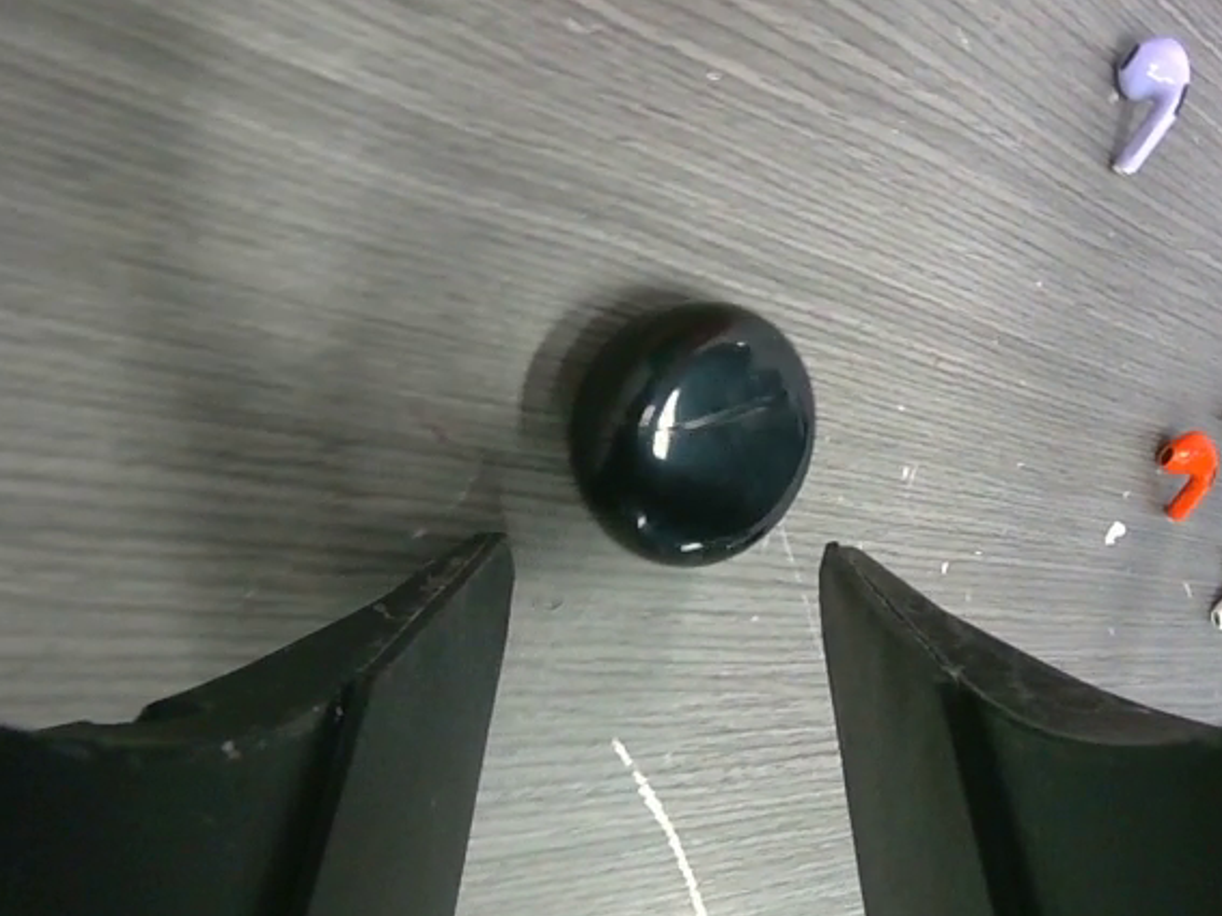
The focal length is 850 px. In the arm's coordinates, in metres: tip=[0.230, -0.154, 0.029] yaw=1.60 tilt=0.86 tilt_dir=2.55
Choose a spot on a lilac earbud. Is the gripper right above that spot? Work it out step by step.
Lilac earbud: at (1154, 74)
Going straight down, the gripper lands at: (660, 556)
Offset right in the image: about 0.148 m
Offset up in the image: about 0.100 m
Image right, in the arm's axes = (cos(yaw), sin(yaw)) = (cos(1.60), sin(1.60)) = (-0.029, 1.000)
Image up, in the arm's axes = (-sin(yaw), cos(yaw)) = (-1.000, -0.029)
Move = offset right * image right + offset up * image up = 0.148 * (-0.029, 1.000) + 0.100 * (-1.000, -0.029) = (-0.104, 0.145) m
Goal = tip + move = (0.230, -0.154) + (-0.104, 0.145) = (0.126, -0.009) m
Length of the move = sqrt((-0.104)^2 + 0.145^2) = 0.178 m
Lined up (within 0.02 m)? 0.178 >= 0.02, so no
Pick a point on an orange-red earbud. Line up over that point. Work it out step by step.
Orange-red earbud: at (1192, 455)
Going straight down, the gripper lands at: (660, 556)
Offset right in the image: about 0.205 m
Offset up in the image: about -0.005 m, ignoring height (the point only appears above the landing spot because of the viewpoint)
Image right, in the arm's axes = (cos(yaw), sin(yaw)) = (cos(1.60), sin(1.60)) = (-0.029, 1.000)
Image up, in the arm's axes = (-sin(yaw), cos(yaw)) = (-1.000, -0.029)
Move = offset right * image right + offset up * image up = 0.205 * (-0.029, 1.000) + (-0.005) * (-1.000, -0.029) = (-0.001, 0.205) m
Goal = tip + move = (0.230, -0.154) + (-0.001, 0.205) = (0.229, 0.051) m
Length of the move = sqrt((-0.001)^2 + 0.205^2) = 0.205 m
Lined up before moving (within 0.02 m)? 0.205 >= 0.02, so no
